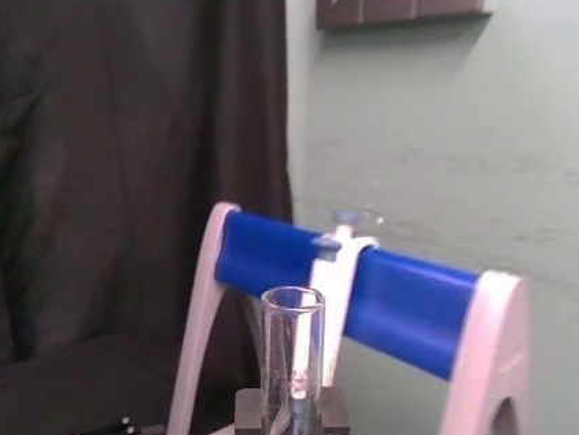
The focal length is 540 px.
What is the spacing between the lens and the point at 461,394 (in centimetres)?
32.9

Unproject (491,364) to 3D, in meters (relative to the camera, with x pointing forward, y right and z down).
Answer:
(0.321, 0.118, 0.086)

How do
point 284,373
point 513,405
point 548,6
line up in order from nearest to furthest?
point 284,373
point 513,405
point 548,6

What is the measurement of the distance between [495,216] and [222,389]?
42.6cm

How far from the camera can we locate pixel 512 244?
0.728 meters

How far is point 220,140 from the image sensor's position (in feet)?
2.786

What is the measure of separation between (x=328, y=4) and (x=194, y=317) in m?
0.515

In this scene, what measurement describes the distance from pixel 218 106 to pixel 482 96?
1.234 ft

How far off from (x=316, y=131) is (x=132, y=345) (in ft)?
1.489

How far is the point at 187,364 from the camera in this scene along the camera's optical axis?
52.8 centimetres

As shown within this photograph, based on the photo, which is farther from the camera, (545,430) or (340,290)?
(545,430)

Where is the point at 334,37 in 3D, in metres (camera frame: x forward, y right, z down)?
(0.855, 0.068, -0.279)

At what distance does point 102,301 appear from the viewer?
794mm

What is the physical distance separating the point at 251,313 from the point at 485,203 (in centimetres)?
36.6

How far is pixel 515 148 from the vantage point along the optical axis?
2.300ft

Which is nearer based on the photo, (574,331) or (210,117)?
(574,331)

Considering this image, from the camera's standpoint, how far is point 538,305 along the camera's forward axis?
2.367 ft

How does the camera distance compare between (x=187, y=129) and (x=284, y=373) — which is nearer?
(x=284, y=373)

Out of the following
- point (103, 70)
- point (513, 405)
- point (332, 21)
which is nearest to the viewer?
point (513, 405)

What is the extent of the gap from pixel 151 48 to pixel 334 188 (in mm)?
362

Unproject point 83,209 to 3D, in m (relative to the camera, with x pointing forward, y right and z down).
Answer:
(0.748, -0.294, -0.012)

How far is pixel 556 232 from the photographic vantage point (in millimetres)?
687

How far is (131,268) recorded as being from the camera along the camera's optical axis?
32.01 inches
